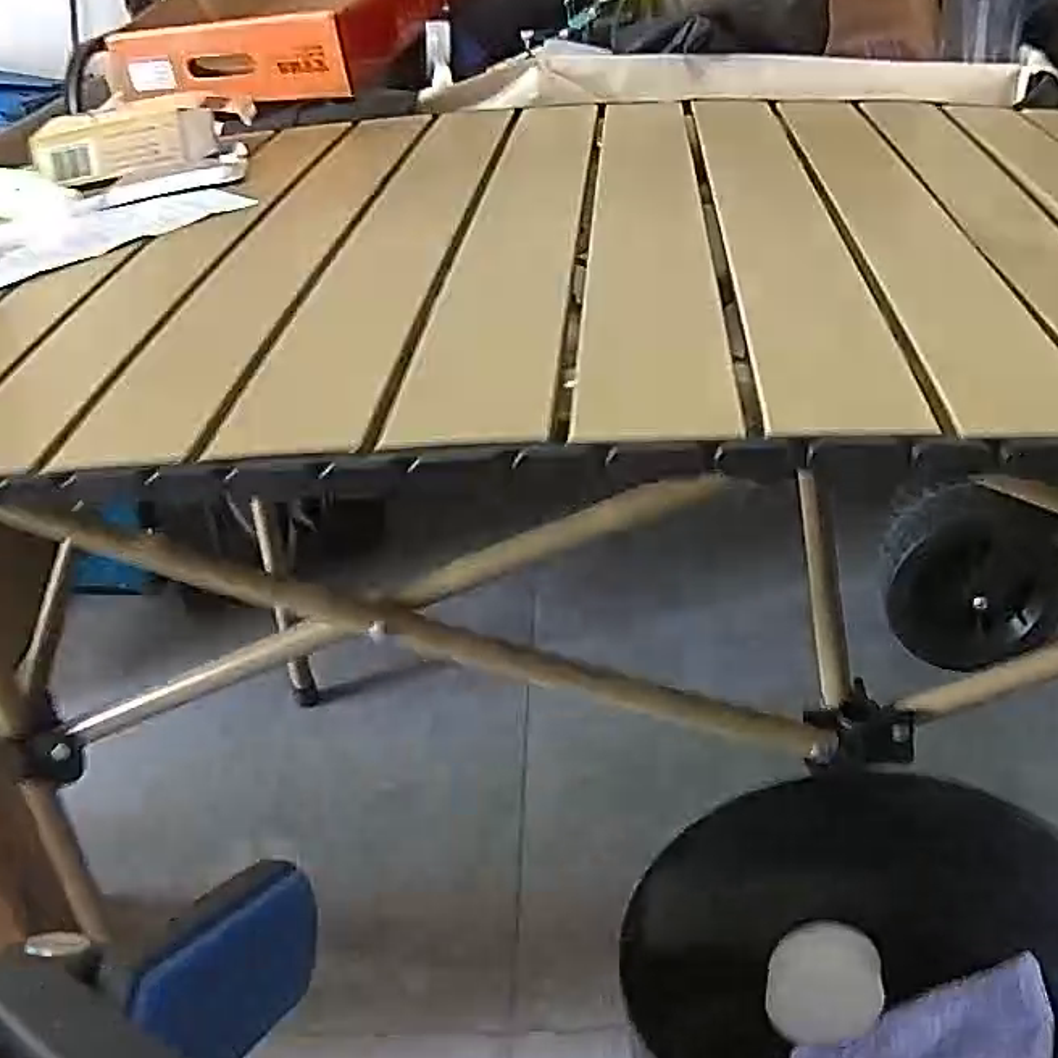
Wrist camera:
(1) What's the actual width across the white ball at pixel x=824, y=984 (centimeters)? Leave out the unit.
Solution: 6.1
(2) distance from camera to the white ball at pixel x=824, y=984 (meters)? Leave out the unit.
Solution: 0.598
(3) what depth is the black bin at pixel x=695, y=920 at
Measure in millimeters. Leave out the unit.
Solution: 558
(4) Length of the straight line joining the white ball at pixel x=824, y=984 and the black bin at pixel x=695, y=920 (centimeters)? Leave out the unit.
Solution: 9.1
